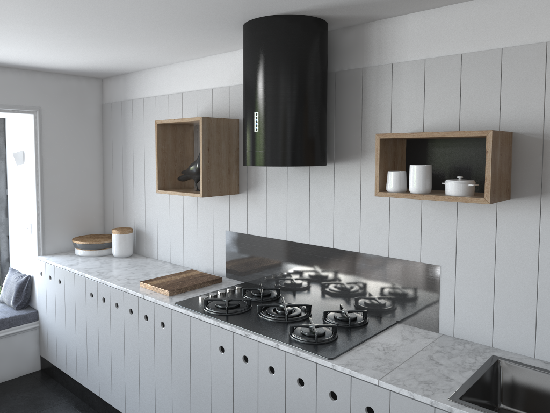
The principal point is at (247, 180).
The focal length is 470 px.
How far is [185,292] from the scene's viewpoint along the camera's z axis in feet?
8.82

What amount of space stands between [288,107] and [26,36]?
1.46 m

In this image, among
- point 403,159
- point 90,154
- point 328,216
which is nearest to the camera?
point 403,159

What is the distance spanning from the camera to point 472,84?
1929 millimetres

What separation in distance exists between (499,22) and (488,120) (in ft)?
1.25

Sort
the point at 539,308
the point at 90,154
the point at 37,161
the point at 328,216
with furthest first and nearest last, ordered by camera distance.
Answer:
the point at 90,154, the point at 37,161, the point at 328,216, the point at 539,308

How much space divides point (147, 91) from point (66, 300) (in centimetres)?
159

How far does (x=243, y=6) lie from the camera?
78.4 inches

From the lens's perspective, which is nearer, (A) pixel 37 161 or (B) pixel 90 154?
(A) pixel 37 161

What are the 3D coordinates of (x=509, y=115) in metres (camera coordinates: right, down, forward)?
(1.02, -0.25, 1.84)

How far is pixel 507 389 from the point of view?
1.76 meters

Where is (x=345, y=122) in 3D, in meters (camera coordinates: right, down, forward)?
(0.48, -0.29, 2.35)

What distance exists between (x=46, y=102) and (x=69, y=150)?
0.40 metres

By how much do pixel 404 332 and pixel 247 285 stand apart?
3.24 ft

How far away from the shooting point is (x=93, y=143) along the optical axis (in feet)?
12.9

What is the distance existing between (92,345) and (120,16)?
2.08 metres

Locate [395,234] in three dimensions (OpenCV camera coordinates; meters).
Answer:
(0.68, 0.25, 2.19)

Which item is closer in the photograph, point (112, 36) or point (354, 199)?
point (354, 199)

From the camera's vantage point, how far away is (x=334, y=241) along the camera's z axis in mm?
2425

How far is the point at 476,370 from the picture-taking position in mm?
1722

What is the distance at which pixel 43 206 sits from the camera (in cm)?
364

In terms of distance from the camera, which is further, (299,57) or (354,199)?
(354,199)

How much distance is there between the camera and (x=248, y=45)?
2.22 metres
